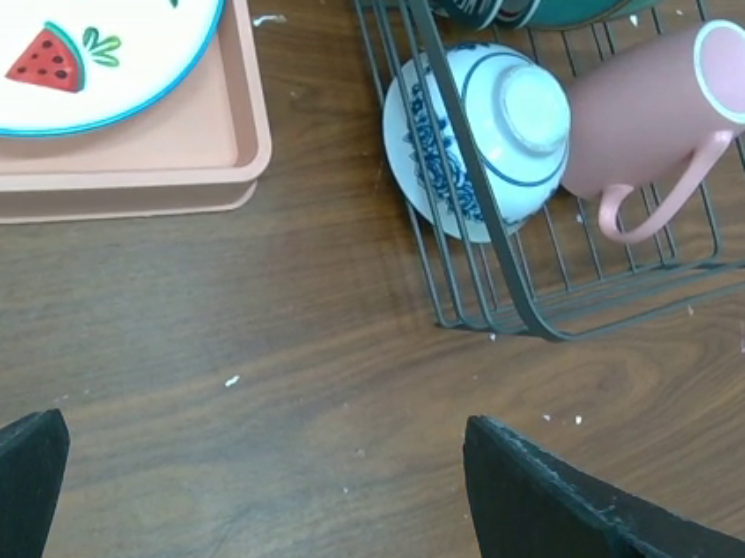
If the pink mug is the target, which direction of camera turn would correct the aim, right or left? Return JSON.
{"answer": "right"}
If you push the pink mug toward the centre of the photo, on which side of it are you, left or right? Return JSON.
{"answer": "right"}
